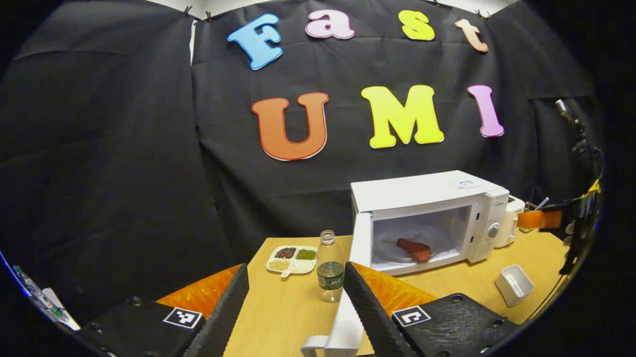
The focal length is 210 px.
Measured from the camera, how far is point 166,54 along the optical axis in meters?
0.532

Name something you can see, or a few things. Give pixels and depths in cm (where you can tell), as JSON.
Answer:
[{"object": "small white tub", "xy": [514, 283]}, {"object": "white microwave", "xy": [427, 198], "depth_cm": 41.5}, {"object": "white handled jug", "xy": [338, 342]}, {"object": "clear bottle", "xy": [330, 267]}]

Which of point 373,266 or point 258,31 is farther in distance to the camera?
point 258,31

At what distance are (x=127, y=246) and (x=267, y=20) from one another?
3.952 feet

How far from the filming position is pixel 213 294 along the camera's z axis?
8.9 cm

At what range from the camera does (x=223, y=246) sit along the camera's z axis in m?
0.803

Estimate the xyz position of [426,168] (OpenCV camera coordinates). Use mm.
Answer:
(454, -43, 798)

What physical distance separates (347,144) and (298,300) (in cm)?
63.0

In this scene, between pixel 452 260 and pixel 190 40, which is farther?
pixel 190 40

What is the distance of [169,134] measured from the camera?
0.612 meters

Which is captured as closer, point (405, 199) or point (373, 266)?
point (405, 199)

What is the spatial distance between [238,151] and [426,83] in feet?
2.860

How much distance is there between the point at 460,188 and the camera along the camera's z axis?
1.448 ft

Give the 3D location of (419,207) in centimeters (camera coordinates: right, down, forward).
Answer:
(20.9, 6.8, 39.3)

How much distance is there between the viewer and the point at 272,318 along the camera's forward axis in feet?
1.165

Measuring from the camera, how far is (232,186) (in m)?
0.812

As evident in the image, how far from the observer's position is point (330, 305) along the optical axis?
39.5 centimetres

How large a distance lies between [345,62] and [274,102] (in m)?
0.361
